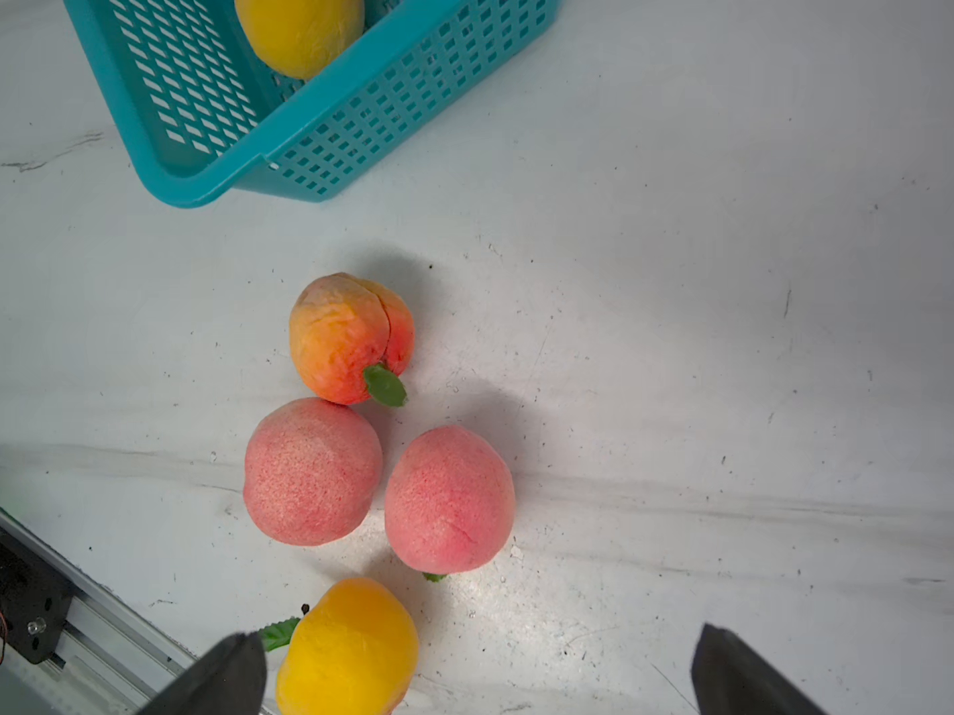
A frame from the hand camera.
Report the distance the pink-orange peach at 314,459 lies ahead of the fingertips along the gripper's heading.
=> approx. 13.6 cm
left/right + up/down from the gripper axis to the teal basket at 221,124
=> 15.5 cm left, 10.6 cm up
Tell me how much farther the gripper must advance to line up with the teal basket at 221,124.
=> approx. 24.7 cm
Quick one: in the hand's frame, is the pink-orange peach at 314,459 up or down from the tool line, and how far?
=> 4.3 cm down
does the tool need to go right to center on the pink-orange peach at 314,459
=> no
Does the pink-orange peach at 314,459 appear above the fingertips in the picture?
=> yes
